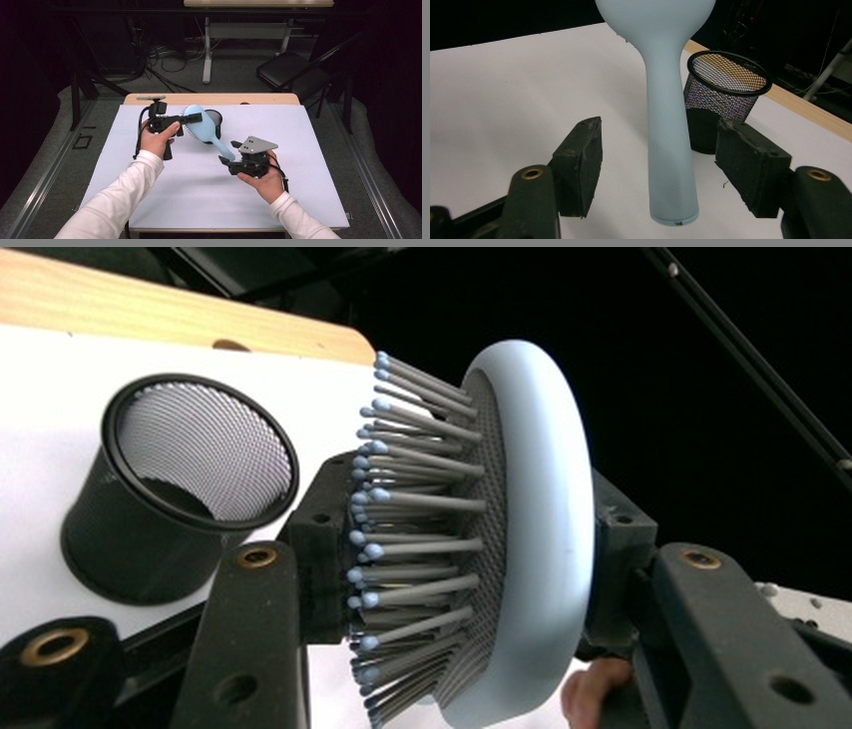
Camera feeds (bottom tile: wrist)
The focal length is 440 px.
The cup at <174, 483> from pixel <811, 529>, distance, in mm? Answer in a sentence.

From the cup at <174, 483> to pixel <811, 529> it is 1142 mm.

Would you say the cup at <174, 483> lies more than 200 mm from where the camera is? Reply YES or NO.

YES

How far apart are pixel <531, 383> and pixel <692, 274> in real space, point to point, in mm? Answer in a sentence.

distance from pixel <531, 383> to pixel <692, 274> is roughly 1085 mm

